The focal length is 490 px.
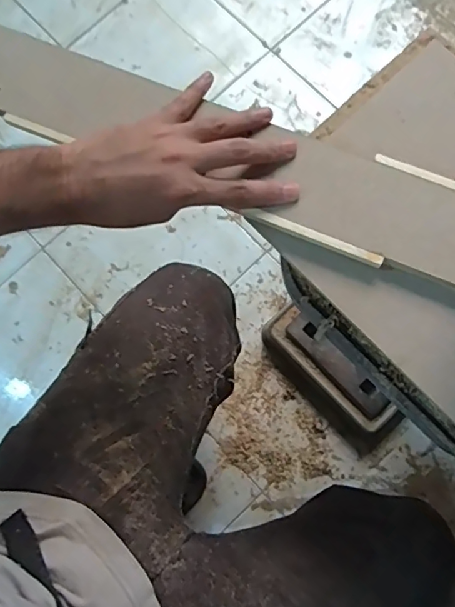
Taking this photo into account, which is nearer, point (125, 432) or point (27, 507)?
point (27, 507)

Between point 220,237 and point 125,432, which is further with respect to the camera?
point 220,237

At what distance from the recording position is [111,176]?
1.081 ft

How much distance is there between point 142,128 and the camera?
13.37 inches

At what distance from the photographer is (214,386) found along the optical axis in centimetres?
57.5

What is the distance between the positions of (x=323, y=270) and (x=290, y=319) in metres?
0.47

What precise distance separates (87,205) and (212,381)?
0.30 metres

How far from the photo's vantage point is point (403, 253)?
0.34m

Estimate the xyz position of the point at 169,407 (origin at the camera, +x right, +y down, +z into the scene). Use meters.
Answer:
(-0.060, 0.110, 0.518)

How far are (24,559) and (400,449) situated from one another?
2.046 feet

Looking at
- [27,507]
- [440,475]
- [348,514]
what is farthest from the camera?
[440,475]

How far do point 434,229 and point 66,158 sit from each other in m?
0.26

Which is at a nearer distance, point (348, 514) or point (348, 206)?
point (348, 206)

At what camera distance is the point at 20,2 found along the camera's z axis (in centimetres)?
106.7

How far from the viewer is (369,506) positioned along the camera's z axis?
55.4 centimetres

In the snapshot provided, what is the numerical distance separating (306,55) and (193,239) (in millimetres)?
447

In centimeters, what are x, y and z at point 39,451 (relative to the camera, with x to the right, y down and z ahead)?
(-17.7, 13.9, 46.9)

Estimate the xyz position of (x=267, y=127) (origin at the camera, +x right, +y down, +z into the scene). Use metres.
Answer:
(0.030, -0.130, 0.364)

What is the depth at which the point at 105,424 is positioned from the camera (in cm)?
47.7

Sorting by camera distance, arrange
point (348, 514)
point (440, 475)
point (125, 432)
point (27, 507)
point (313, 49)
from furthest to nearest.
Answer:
1. point (313, 49)
2. point (440, 475)
3. point (348, 514)
4. point (125, 432)
5. point (27, 507)

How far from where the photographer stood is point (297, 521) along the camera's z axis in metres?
0.54

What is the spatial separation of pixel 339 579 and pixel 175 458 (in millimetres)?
195

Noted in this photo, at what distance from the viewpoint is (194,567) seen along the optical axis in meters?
0.44
